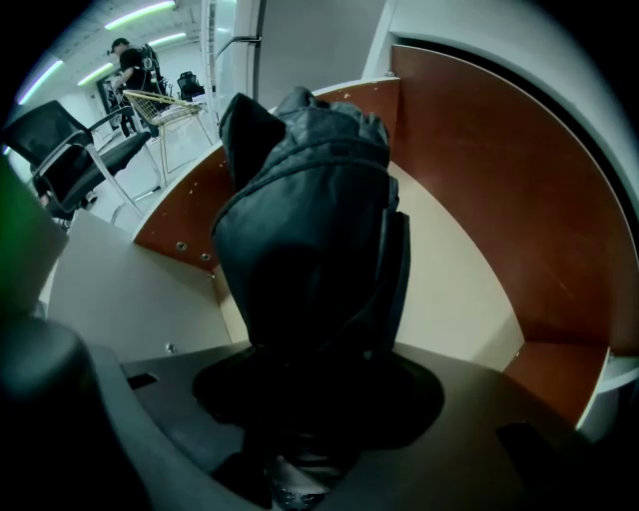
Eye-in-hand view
Input: Distance of the umbrella at (310,220) from camera < 0.1 m?
Output: Yep
Input: which one is more distant pixel (184,269) or pixel (443,164)
Output: Pixel (184,269)
Input: What's the camera-distance offset of pixel (217,314) beyond pixel (211,181)?
Output: 0.054 m
Input: Which sits further from the lens, pixel (201,268) or pixel (428,172)?
Output: Pixel (201,268)
Input: I'm wondering how far pixel (443,164) is from the umbrella at (310,220).
Output: 0.143 m
